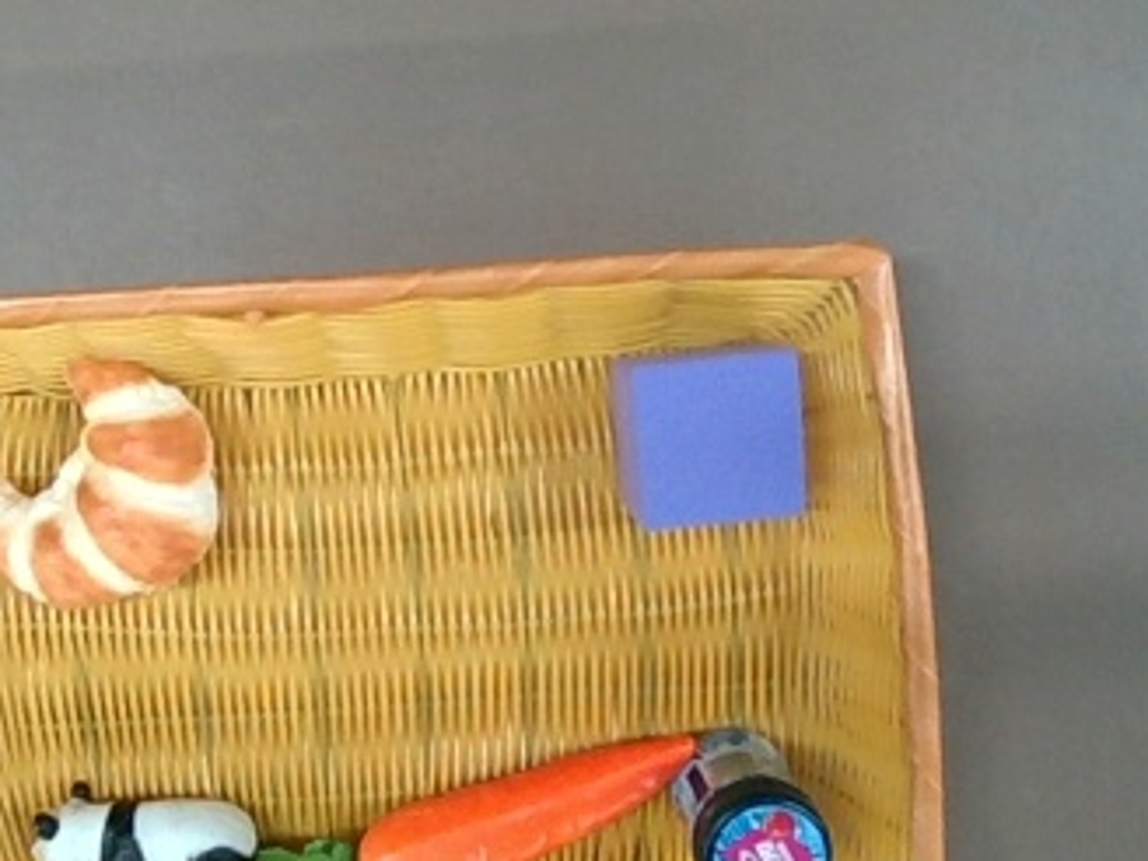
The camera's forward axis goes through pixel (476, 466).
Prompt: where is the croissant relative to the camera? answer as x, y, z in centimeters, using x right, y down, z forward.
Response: (-13.2, 2.1, 50.5)

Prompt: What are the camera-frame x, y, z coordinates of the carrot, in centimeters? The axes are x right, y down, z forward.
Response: (-1.2, 14.9, 53.4)

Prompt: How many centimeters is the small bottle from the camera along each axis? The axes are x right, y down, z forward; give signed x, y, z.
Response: (9.9, 13.0, 47.7)

